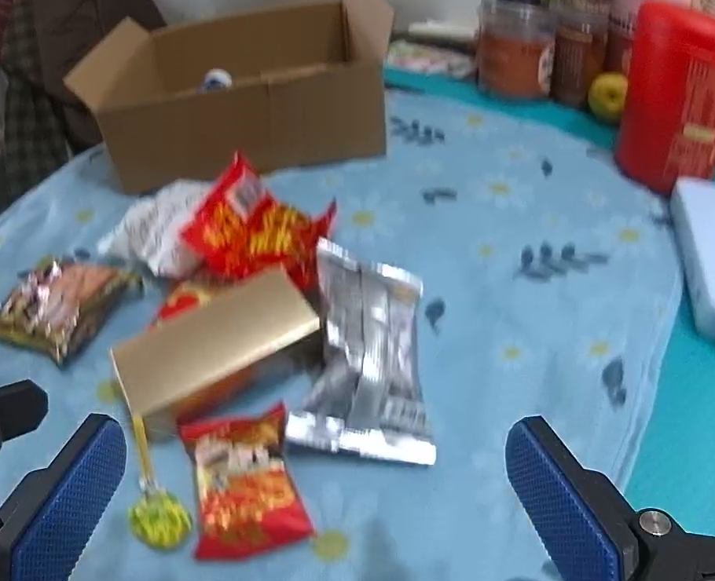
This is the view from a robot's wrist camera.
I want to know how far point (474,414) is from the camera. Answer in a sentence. I'd say 223 millimeters.
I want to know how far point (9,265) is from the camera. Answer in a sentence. I'd say 319 millimeters.
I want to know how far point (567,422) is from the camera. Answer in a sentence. I'd say 208 millimeters.
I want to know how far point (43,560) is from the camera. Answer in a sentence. I'd say 62 millimeters.
